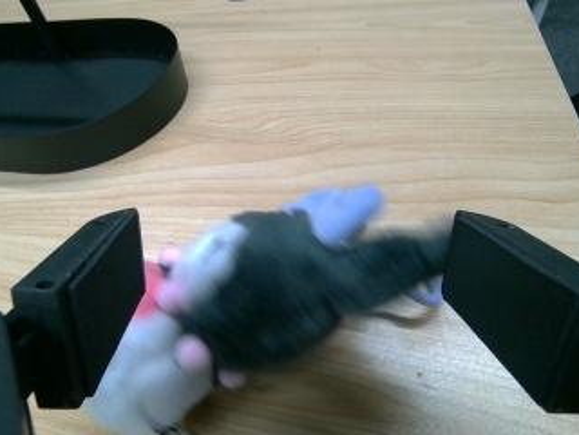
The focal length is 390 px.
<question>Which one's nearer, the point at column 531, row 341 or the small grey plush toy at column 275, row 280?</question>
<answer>Looks like the point at column 531, row 341.</answer>
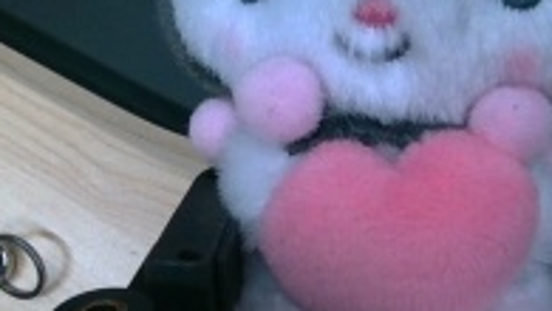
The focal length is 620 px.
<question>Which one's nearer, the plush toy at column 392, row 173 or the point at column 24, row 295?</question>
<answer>Looks like the plush toy at column 392, row 173.</answer>
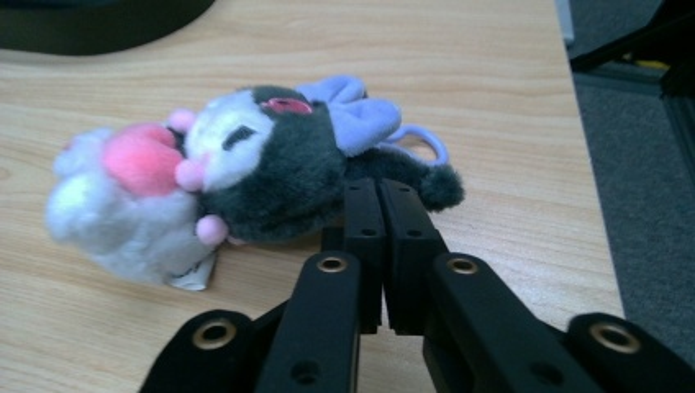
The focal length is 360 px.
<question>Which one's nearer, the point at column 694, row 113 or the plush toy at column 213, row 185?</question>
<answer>Looks like the plush toy at column 213, row 185.</answer>
